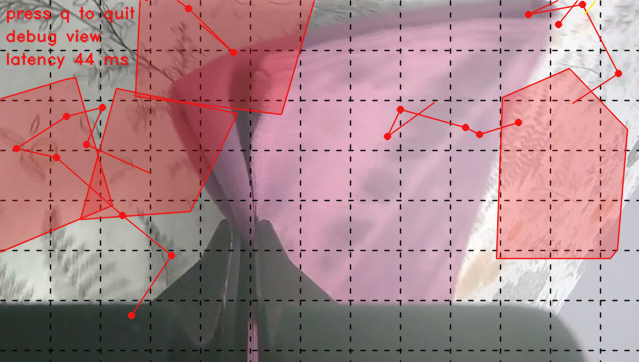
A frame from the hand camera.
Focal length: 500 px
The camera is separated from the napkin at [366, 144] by 226mm.
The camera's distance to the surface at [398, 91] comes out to 226mm.
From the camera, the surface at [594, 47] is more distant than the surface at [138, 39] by 244mm.
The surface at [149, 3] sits 132mm from the camera.
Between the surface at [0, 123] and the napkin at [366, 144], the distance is 148mm.
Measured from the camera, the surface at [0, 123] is 118mm away.
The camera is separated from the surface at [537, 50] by 295mm.
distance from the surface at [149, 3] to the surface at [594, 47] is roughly 347mm
